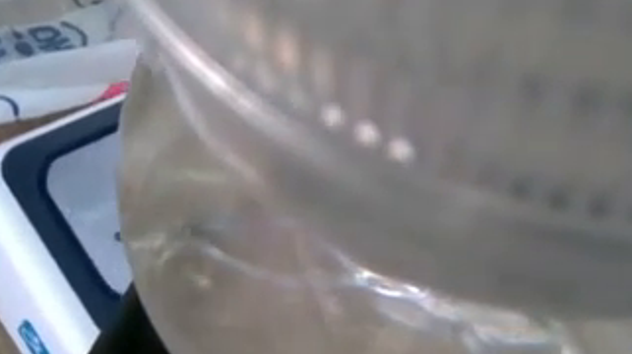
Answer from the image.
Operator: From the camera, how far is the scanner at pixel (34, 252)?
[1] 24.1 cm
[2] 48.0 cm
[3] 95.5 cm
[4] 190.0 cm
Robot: 1
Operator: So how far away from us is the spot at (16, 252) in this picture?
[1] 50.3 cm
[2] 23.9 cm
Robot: 2
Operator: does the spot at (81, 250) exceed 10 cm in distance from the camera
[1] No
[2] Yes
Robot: 2
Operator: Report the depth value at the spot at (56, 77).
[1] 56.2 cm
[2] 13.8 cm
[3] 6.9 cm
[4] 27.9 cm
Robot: 4
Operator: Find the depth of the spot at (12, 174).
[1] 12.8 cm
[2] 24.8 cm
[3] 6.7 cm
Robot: 2
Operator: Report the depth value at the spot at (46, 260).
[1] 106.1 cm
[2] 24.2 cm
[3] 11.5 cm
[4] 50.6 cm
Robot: 2
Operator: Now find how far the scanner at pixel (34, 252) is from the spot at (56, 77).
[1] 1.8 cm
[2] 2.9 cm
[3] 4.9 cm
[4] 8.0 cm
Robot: 4
